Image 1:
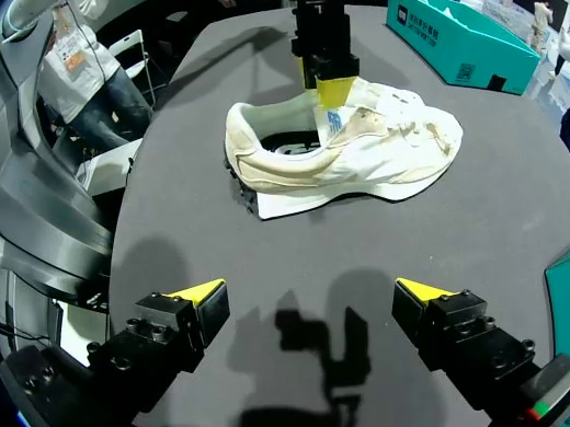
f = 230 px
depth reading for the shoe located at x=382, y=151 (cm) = 20
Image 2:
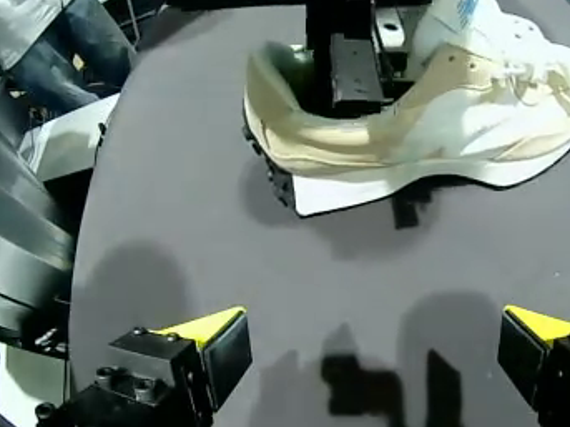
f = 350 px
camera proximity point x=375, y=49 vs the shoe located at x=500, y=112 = point x=375, y=49
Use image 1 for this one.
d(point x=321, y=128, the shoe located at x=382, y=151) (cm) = 6
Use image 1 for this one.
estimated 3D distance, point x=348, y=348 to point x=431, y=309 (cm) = 15
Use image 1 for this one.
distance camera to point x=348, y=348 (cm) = 19
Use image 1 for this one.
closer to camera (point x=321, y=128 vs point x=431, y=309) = point x=431, y=309
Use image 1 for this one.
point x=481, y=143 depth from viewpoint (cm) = 26
